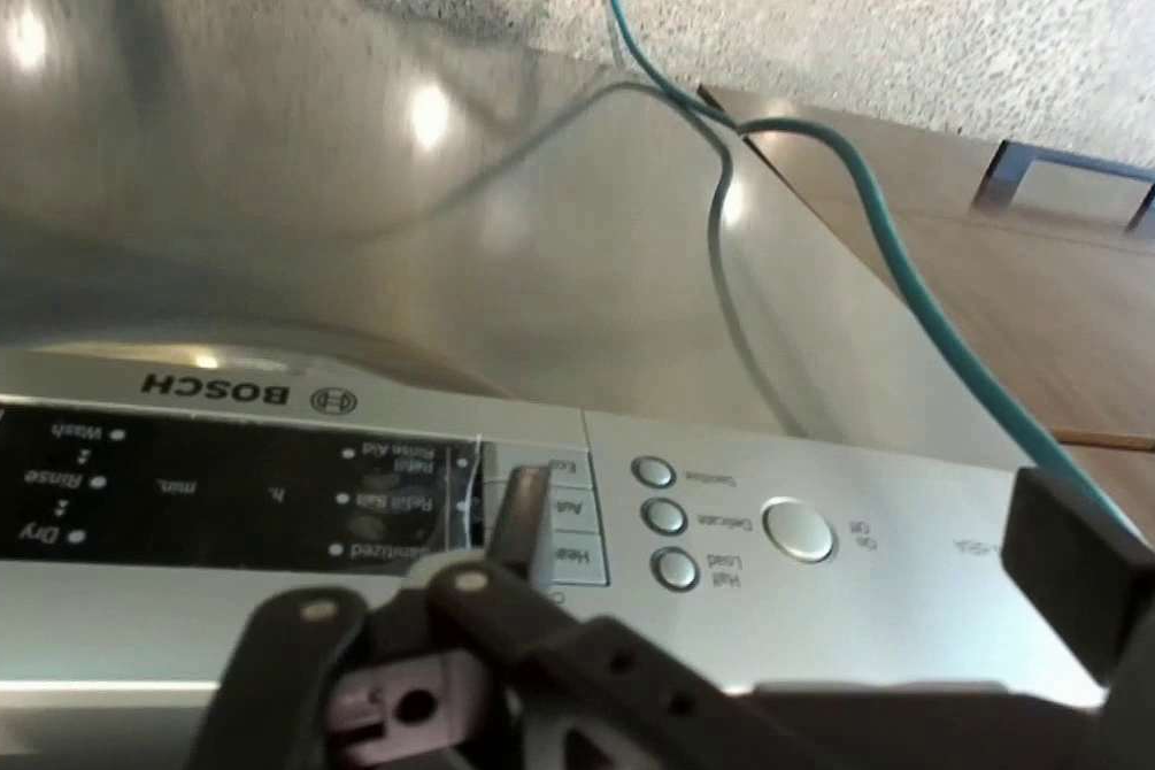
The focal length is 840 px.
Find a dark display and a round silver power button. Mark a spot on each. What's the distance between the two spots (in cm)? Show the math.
Dark display: at (187, 483), depth ≈ 19.4 cm
Round silver power button: at (798, 529), depth ≈ 23.8 cm
Difference in the image plane ≈ 15.1 cm
Depth difference = 23.8 - 19.4 = 4.4 cm
Distance = sqrt(difference in the image plane^2 + depth difference^2) = sqrt(15.1^2 + 4.4^2) = 15.7 cm
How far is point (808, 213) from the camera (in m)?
0.565
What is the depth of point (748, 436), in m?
0.265
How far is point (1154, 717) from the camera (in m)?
0.081
